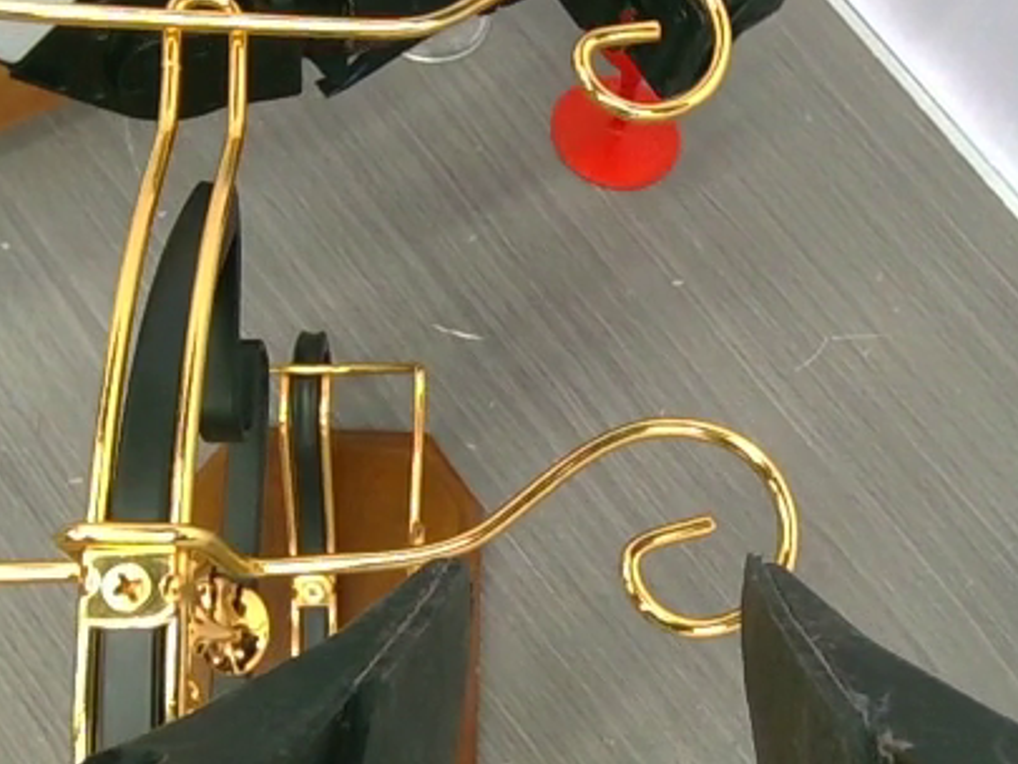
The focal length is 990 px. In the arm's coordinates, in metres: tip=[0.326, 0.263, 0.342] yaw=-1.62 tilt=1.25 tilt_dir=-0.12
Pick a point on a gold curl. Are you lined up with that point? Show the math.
Gold curl: pixel (219, 18)
Going straight down, the gripper lands at: (455, 757)
Offset right in the image ≈ -0.081 m
Offset up in the image ≈ 0.136 m
Image right, in the arm's axes = (cos(yaw), sin(yaw)) = (cos(-1.62), sin(-1.62)) = (-0.049, -0.999)
Image up, in the arm's axes = (-sin(yaw), cos(yaw)) = (0.999, -0.049)
Move = offset right × image right + offset up × image up = -0.081 × (-0.049, -0.999) + 0.136 × (0.999, -0.049) = (0.140, 0.074) m
Target = tip + move = (0.326, 0.263) + (0.140, 0.074) = (0.466, 0.337) m
Distance to move = √(0.140² + 0.074²) = 0.158 m
Lined up (within 0.02 m)? 0.158 ≥ 0.02, so no
